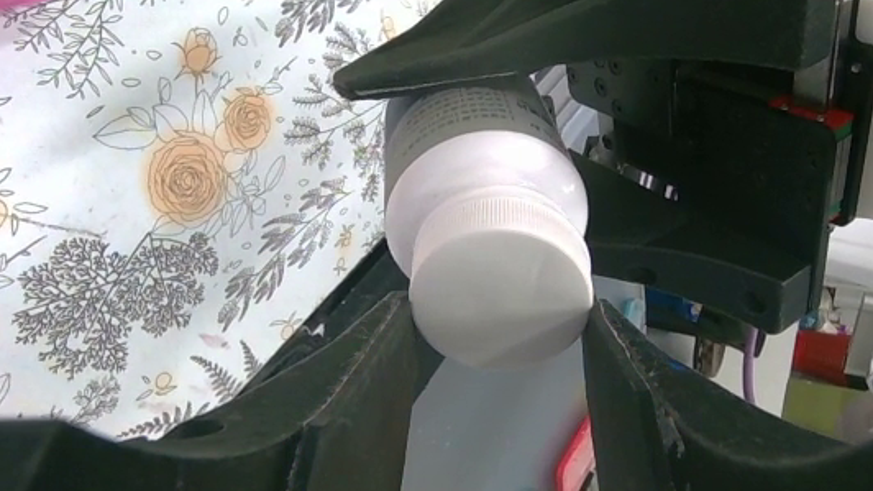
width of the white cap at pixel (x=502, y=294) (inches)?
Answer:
about 1.5 in
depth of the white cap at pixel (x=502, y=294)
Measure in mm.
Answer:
about 134 mm
